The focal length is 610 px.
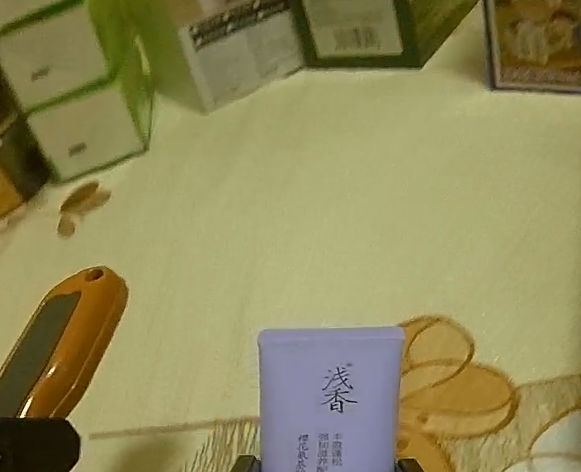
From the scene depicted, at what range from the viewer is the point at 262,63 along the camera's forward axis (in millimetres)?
618

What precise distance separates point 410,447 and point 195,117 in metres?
0.440

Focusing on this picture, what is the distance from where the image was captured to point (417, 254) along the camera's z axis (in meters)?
0.358

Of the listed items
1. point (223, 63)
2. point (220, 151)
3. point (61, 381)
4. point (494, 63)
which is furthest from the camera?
point (223, 63)

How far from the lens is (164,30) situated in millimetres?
581

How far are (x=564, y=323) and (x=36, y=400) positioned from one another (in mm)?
243

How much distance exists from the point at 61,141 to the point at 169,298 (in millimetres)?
257

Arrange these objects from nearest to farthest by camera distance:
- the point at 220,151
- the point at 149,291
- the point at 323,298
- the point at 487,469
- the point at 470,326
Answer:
1. the point at 487,469
2. the point at 470,326
3. the point at 323,298
4. the point at 149,291
5. the point at 220,151

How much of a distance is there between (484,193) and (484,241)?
1.98 inches

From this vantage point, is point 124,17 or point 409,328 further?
point 124,17

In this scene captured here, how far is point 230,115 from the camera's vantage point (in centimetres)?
59.2

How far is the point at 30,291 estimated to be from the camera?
0.444 m

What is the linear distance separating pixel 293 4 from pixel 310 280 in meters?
0.348

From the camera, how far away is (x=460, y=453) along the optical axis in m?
0.244

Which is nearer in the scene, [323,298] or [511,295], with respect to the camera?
[511,295]

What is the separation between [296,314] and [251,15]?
36.2cm

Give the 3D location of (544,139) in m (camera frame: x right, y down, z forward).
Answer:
(0.184, -0.075, 0.424)

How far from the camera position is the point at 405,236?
0.375 meters

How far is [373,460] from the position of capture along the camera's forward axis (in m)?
0.129

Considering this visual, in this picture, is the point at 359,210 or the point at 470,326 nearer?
the point at 470,326

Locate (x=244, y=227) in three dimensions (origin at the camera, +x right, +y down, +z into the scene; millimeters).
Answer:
(-32, -6, 428)

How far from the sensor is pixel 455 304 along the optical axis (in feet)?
1.041

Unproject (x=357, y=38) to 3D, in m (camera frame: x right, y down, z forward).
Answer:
(0.063, -0.195, 0.583)
